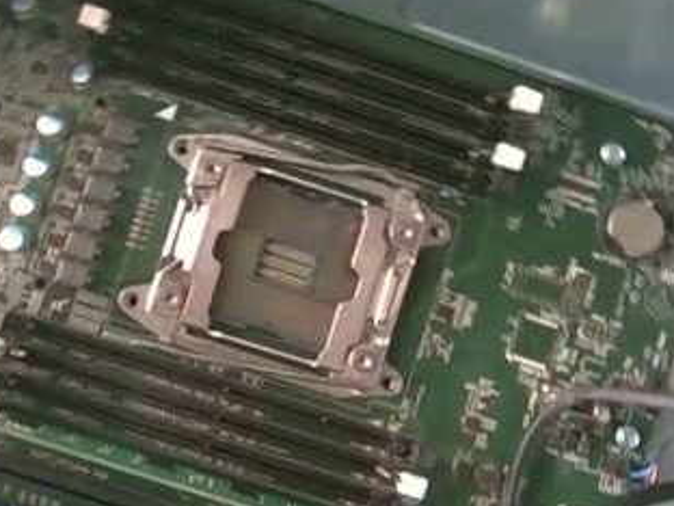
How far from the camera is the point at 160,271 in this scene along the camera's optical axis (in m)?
0.287

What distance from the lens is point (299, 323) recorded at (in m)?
0.295

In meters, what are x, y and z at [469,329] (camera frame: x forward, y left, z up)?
(0.307, -0.046, -0.027)

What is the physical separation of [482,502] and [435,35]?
0.540ft

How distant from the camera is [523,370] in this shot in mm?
309

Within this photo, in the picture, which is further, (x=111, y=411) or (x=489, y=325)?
(x=489, y=325)

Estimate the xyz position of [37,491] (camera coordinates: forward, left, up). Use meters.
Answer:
(0.281, 0.103, -0.082)

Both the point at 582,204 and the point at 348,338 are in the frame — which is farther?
the point at 582,204

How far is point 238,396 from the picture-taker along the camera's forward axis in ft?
0.949

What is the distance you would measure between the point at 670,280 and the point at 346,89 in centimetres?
13.5

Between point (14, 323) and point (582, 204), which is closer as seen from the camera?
point (14, 323)

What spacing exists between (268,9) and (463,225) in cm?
10.3

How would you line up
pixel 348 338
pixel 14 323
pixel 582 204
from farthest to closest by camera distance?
pixel 582 204
pixel 348 338
pixel 14 323

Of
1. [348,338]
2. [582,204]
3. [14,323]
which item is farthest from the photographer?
[582,204]

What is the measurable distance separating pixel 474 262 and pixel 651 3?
10.4 centimetres

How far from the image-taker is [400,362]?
30.2 centimetres

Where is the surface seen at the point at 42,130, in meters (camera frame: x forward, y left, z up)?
(0.282, 0.100, 0.042)

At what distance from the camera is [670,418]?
0.305 m

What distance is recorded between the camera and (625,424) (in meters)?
0.312

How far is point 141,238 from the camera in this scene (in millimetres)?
292

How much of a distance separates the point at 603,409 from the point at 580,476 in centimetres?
2.7

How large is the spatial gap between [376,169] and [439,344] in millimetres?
65

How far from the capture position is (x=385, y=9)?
29.5 cm
